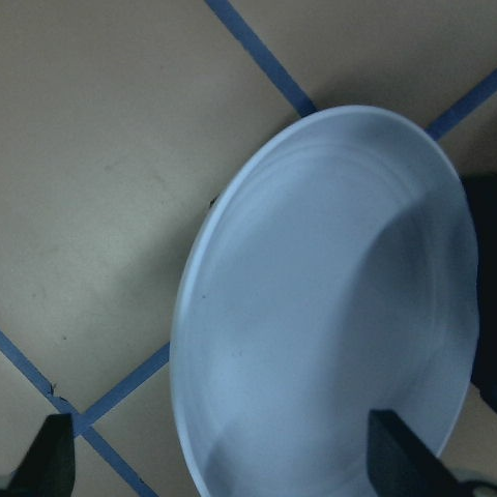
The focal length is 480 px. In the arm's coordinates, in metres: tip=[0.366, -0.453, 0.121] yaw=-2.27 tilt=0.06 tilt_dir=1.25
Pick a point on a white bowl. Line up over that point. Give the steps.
White bowl: pixel (325, 310)
Going straight down, the gripper lands at: (214, 342)
Error right in the picture ≈ 0.062 m
Error up in the picture ≈ 0.008 m
Picture right, in the arm's axes = (cos(yaw), sin(yaw)) = (cos(-2.27), sin(-2.27)) = (-0.644, -0.765)
Picture up, in the arm's axes = (-sin(yaw), cos(yaw)) = (0.765, -0.644)
Move = error right × picture right + error up × picture up = 0.062 × (-0.644, -0.765) + 0.008 × (0.765, -0.644) = (-0.034, -0.053) m
Target = tip + move = (0.366, -0.453) + (-0.034, -0.053) = (0.332, -0.506) m
Length of the move = √((-0.034)² + (-0.053)²) = 0.063 m
Lined up already (within 0.02 m)? 0.063 ≥ 0.02, so no
